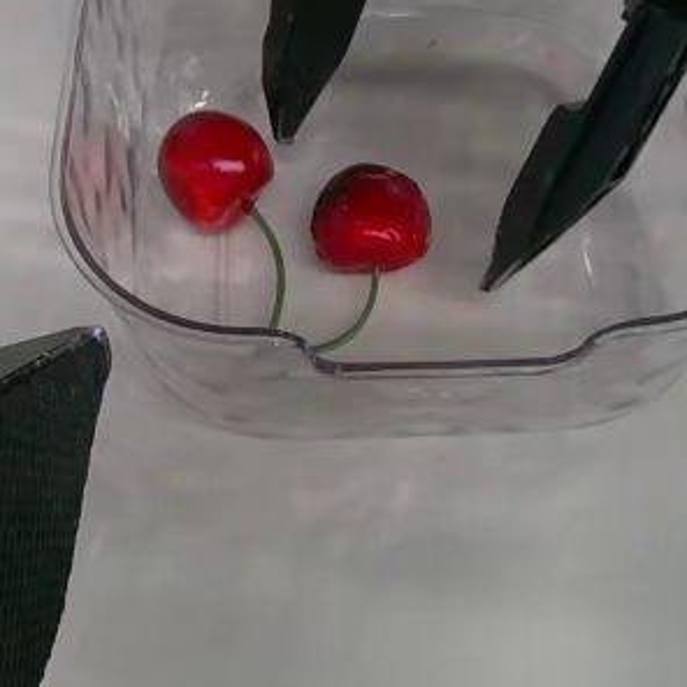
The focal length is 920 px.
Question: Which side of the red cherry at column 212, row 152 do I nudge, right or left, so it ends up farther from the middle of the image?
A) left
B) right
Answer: B

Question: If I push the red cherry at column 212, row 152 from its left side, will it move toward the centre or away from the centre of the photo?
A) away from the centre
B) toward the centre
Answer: B

